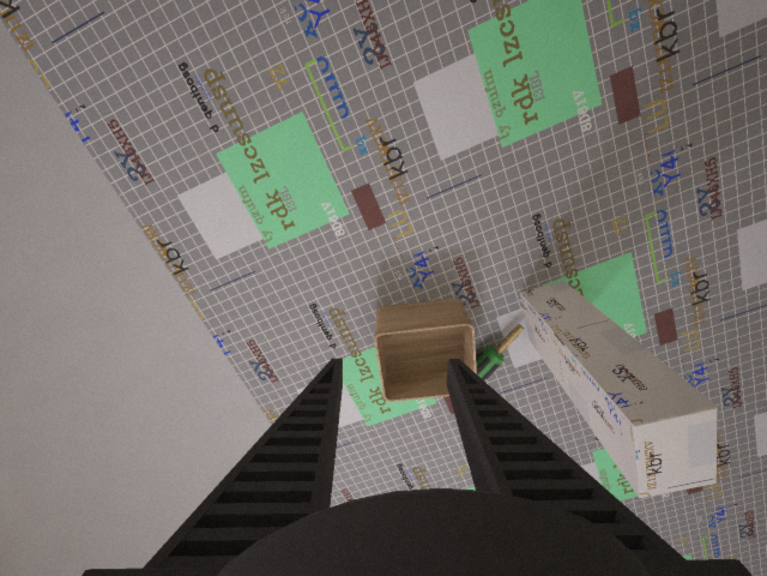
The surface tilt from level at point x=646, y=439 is 0°.
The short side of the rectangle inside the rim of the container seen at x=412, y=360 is 82 millimetres.
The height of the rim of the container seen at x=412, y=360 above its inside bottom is 65 millimetres.
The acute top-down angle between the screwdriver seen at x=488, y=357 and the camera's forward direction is 34°.
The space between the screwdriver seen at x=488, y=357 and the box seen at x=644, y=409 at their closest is 6 millimetres.
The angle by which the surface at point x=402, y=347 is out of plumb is 90°.
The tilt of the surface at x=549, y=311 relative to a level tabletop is 90°.
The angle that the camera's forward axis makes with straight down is 22°.
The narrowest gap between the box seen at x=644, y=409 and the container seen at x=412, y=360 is 68 millimetres.
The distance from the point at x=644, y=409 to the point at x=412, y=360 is 268 millimetres.
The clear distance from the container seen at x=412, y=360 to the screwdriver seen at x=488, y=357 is 5 millimetres.
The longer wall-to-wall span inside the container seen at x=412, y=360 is 99 millimetres.
